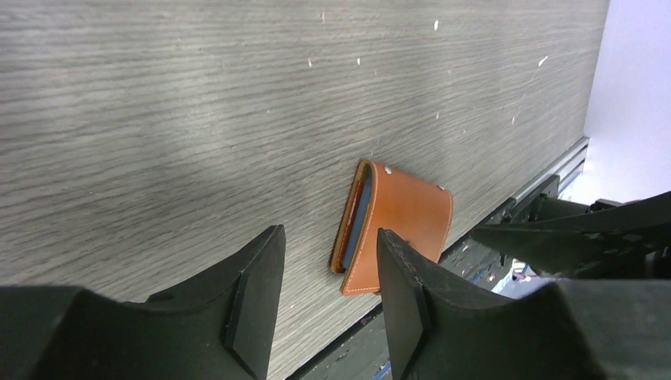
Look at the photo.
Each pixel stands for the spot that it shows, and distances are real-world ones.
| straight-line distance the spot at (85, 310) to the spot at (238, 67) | 123 millimeters |
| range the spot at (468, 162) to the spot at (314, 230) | 185 millimeters |
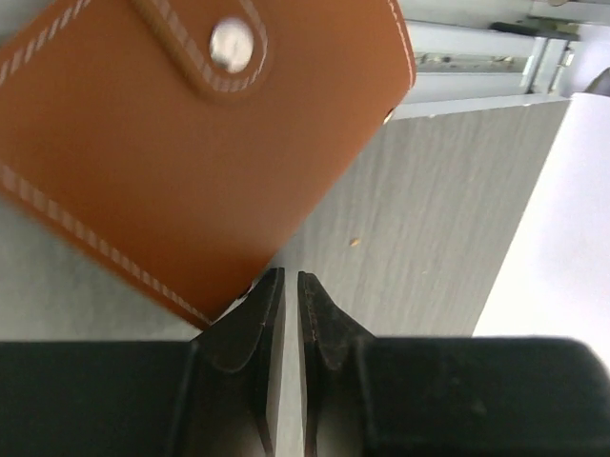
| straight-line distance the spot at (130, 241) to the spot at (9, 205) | 26 millimeters |
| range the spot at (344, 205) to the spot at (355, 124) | 41 millimeters |
